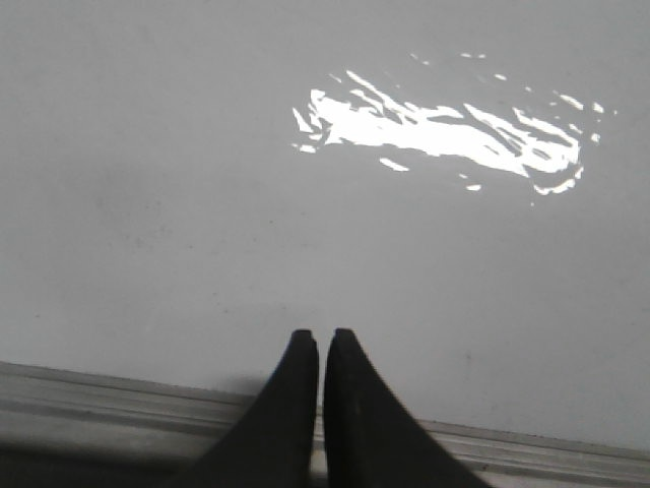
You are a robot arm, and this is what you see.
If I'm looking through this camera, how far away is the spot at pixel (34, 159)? It's 0.145 m away.
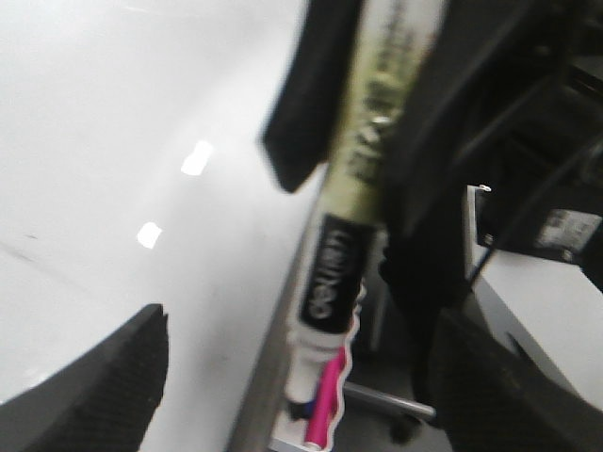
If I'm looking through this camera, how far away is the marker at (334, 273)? It's 0.099 m away.
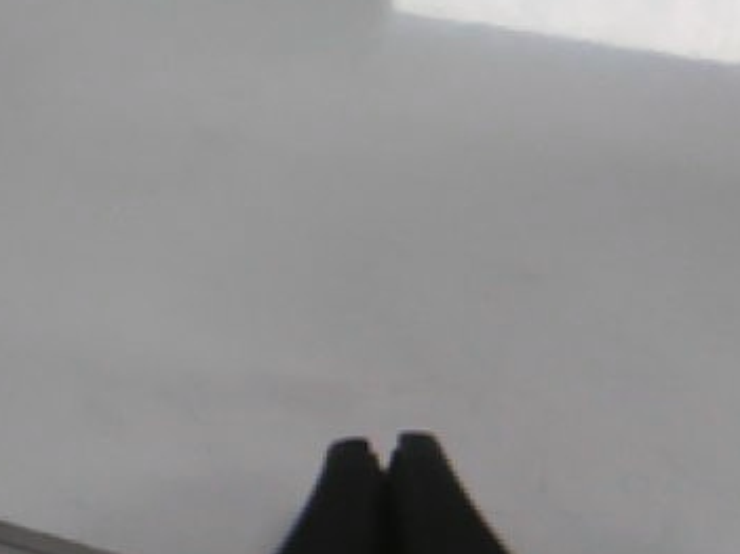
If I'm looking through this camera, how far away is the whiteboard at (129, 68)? It's 0.205 m away.
